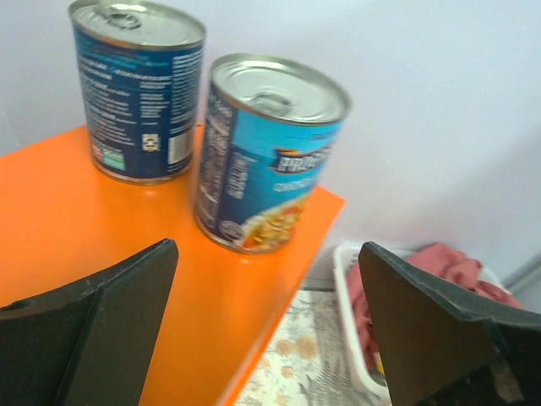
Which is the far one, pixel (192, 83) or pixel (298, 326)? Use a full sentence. Of pixel (192, 83) and pixel (298, 326), the one farther from the camera is pixel (298, 326).
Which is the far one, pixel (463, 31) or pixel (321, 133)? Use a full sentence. Comparing pixel (463, 31) with pixel (321, 133), the object at greater depth is pixel (463, 31).
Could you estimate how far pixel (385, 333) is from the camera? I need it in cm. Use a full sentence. Pixel (385, 333) sits 11.4 cm from the camera.
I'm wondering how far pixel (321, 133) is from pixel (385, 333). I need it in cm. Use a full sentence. A string stretched from pixel (385, 333) to pixel (321, 133) would measure 10.6 cm.
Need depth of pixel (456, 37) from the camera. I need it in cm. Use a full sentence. In camera coordinates, pixel (456, 37) has a depth of 37.3 cm.
